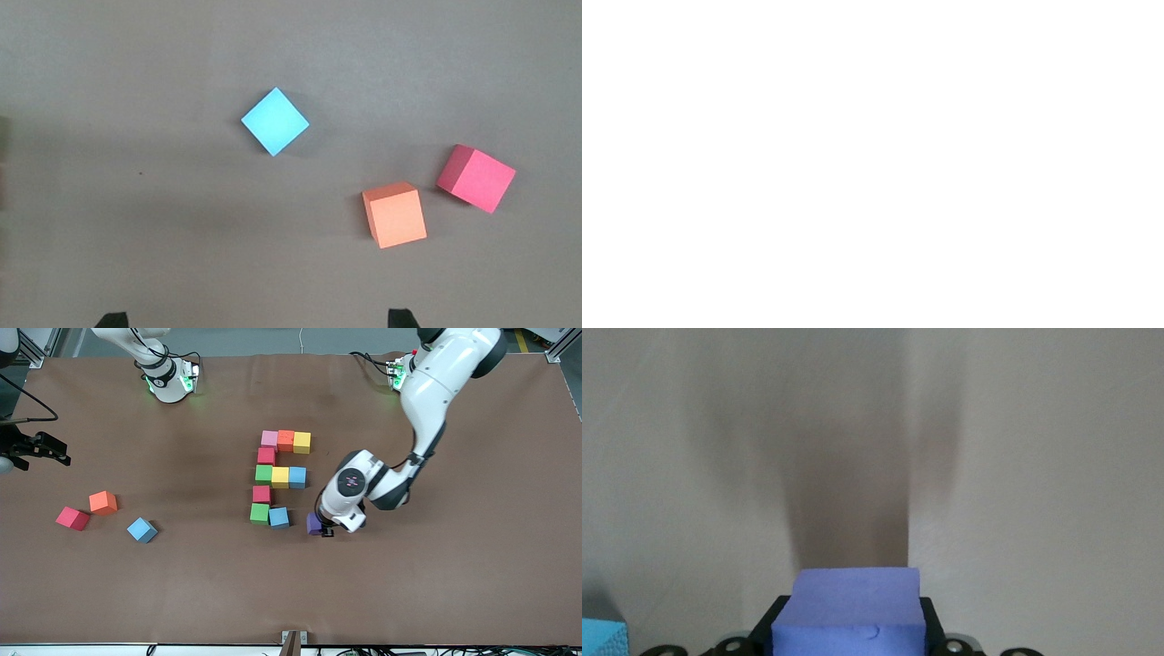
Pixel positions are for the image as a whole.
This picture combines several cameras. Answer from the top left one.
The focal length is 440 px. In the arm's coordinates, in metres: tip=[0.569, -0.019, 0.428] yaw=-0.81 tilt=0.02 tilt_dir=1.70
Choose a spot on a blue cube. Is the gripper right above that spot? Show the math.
Blue cube: pixel (275, 123)
Where the gripper would land: (282, 169)
Gap right in the picture: about -0.007 m
Gap up in the picture: about 0.064 m
Picture right, in the arm's axes = (cos(yaw), sin(yaw)) = (cos(-0.81), sin(-0.81)) = (0.689, -0.724)
Picture up, in the arm's axes = (-sin(yaw), cos(yaw)) = (0.724, 0.689)
Move = gap right * picture right + gap up * picture up = -0.007 * (0.689, -0.724) + 0.064 * (0.724, 0.689) = (0.042, 0.049) m
Target = tip + move = (0.569, -0.019) + (0.042, 0.049) = (0.611, 0.030) m
Distance to move = sqrt(0.042^2 + 0.049^2) = 0.065 m
Lined up (within 0.02 m)? 0.065 >= 0.02, so no
